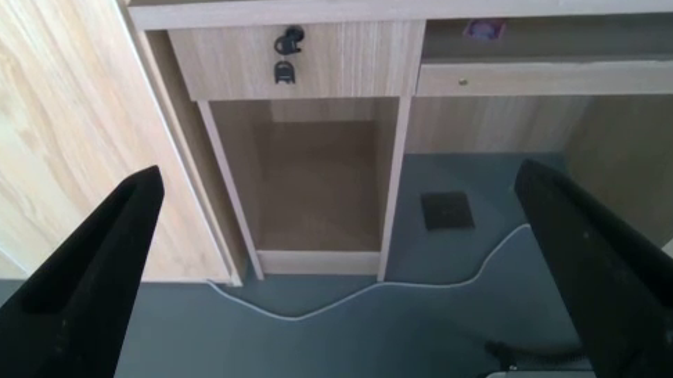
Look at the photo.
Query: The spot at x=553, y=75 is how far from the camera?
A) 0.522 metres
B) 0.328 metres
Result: A
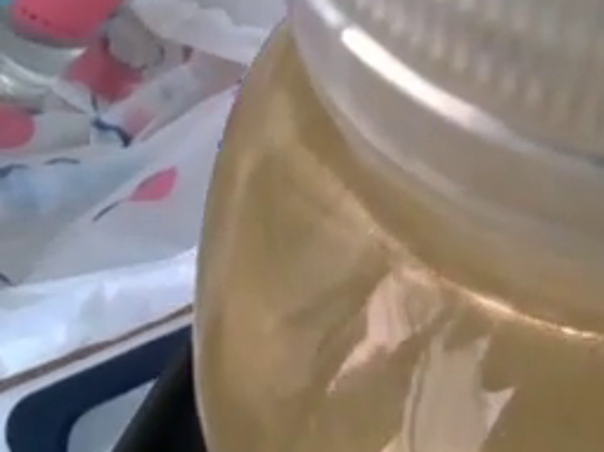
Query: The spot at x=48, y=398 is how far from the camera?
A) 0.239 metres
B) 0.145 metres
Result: A
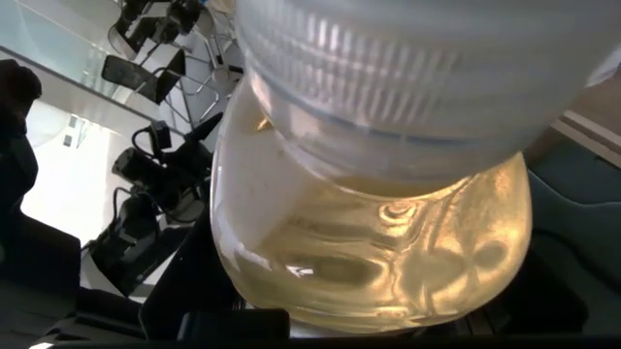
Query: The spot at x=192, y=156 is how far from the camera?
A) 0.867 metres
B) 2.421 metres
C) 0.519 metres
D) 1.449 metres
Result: C
